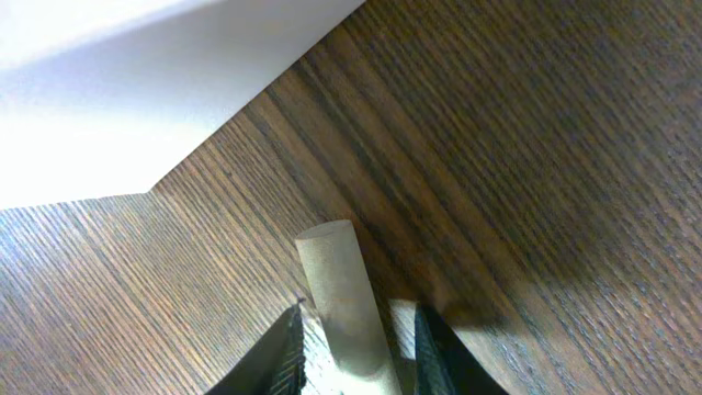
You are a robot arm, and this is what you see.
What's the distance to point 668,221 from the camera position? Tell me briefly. About 8.9 cm from the camera.
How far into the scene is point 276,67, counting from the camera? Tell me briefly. Depth: 9.6 cm.
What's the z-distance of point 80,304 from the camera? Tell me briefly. Depth: 12.0 cm.
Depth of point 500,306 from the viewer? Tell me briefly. It's 9.8 cm away.
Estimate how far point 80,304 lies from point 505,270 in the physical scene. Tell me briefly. 13.7 cm or so.
